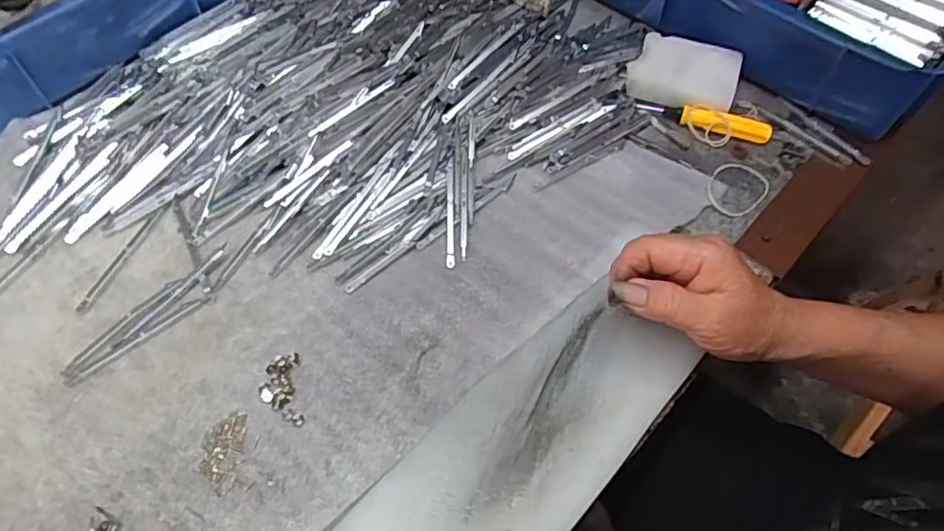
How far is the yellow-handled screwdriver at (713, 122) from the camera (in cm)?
49.9
